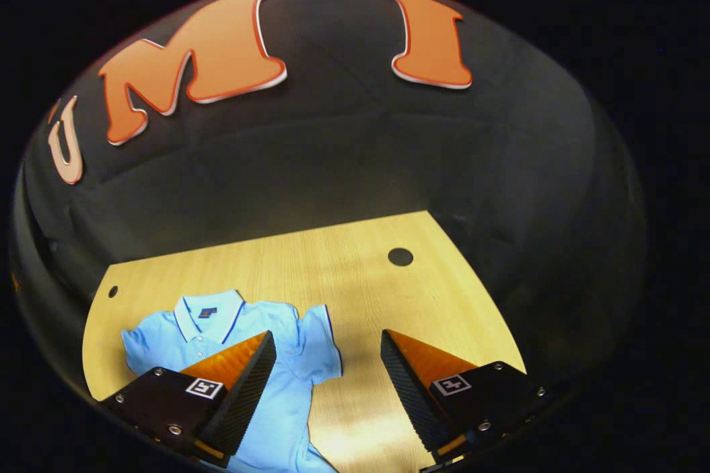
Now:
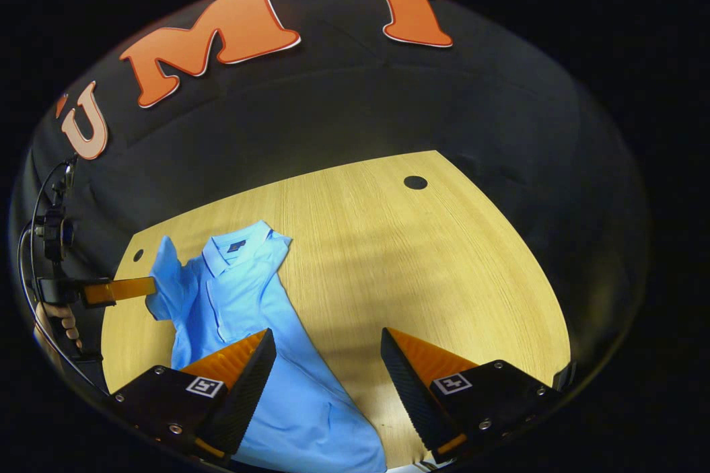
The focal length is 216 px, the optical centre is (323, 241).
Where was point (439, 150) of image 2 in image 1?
[431, 211]
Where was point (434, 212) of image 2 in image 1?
[416, 293]
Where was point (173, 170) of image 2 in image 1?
[146, 216]
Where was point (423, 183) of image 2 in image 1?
[408, 258]
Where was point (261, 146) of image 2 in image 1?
[236, 203]
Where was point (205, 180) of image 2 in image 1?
[178, 229]
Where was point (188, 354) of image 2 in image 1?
hidden
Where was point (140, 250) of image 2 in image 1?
[115, 286]
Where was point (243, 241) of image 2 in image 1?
[214, 308]
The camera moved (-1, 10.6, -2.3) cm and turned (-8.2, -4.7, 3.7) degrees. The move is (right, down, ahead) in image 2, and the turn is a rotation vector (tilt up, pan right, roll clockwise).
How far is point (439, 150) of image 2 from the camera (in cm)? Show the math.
In image 1: (431, 211)
Lens distortion: too large to triangulate
Estimated depth ~ 49.5 cm
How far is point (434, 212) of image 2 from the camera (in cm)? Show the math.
In image 1: (416, 293)
Lens distortion: too large to triangulate
Estimated depth ~ 36.8 cm
